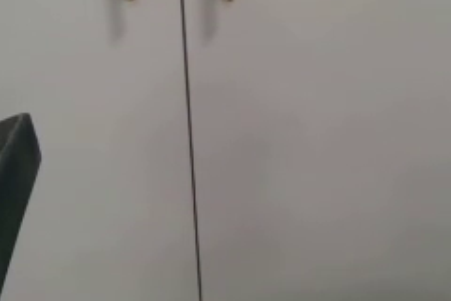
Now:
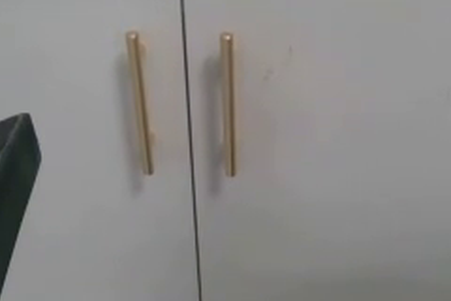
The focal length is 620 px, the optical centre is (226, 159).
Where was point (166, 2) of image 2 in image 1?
out of view
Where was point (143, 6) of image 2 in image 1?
out of view
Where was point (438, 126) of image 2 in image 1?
out of view
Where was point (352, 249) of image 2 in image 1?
[367, 111]
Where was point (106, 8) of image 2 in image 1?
out of view
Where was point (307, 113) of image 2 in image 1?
out of view
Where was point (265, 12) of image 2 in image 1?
out of view
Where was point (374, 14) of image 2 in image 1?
out of view
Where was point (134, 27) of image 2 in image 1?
out of view
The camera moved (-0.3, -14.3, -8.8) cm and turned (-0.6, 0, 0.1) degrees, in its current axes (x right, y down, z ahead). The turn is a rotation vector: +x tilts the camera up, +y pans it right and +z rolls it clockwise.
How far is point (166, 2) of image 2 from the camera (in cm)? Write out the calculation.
In image 1: out of view, so can't triangulate
Depth by eye ≈ 49.6 cm
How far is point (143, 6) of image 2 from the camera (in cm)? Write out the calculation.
In image 1: out of view, so can't triangulate
Depth by eye ≈ 49.9 cm
